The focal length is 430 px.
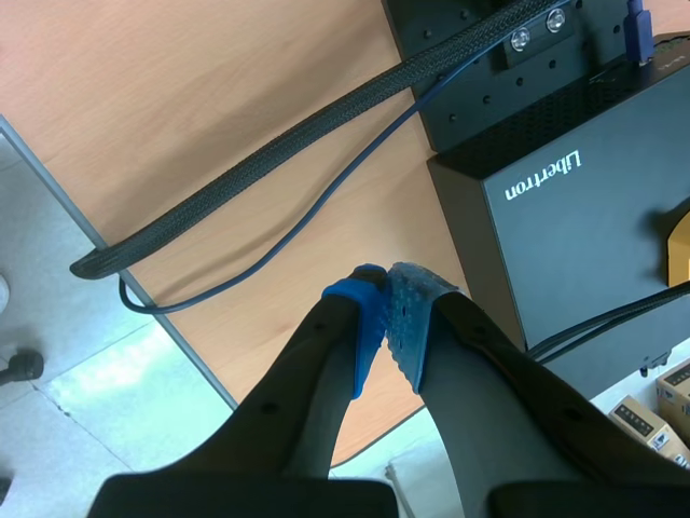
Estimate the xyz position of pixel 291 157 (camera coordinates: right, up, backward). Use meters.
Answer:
(-0.037, 0.071, -0.272)

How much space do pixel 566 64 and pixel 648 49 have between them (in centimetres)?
5.4

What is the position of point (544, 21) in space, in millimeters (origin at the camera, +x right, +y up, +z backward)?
(138, 174, -296)

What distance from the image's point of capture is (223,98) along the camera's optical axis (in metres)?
0.270

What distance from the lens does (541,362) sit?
321 millimetres

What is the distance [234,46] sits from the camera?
0.261m

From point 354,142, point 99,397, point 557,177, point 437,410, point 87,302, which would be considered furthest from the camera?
point 99,397

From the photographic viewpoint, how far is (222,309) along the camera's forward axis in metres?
0.325

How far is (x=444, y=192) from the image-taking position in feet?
1.073

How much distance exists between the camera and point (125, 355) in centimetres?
106.0

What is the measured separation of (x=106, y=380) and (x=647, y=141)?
1.195 meters

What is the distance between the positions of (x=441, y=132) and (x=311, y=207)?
0.371 ft

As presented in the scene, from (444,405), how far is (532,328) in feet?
0.831

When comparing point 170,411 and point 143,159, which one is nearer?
point 143,159

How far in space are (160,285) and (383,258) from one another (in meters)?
0.172

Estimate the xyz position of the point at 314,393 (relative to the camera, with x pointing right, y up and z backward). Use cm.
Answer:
(-0.6, -2.2, -7.3)

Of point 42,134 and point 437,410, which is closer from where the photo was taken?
point 437,410

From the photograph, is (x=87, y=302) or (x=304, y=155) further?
(x=87, y=302)

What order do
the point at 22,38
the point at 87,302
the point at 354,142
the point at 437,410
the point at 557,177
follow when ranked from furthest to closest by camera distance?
the point at 87,302 → the point at 354,142 → the point at 557,177 → the point at 22,38 → the point at 437,410

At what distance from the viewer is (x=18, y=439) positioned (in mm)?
1064

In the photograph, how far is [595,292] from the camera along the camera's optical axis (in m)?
0.330

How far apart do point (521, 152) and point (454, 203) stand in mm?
62

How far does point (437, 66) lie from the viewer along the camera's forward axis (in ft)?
0.859
